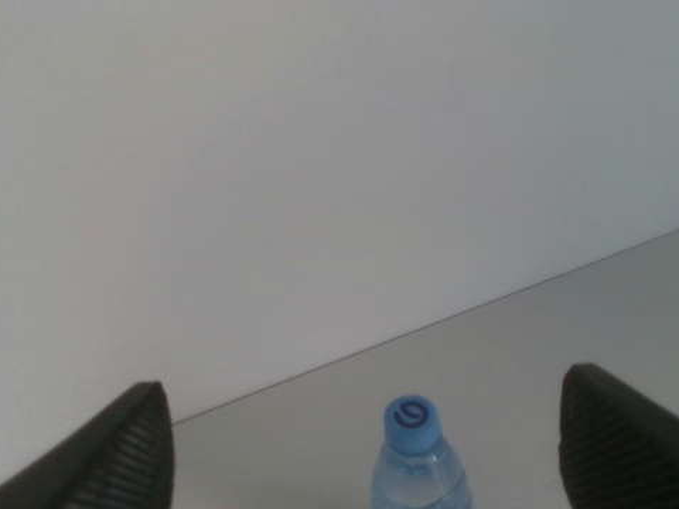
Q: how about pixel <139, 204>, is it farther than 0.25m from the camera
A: Yes
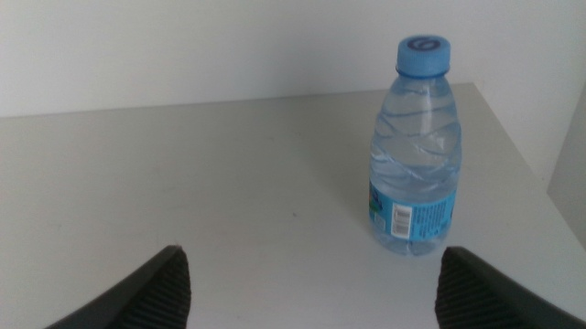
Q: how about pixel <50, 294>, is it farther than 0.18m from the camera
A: Yes
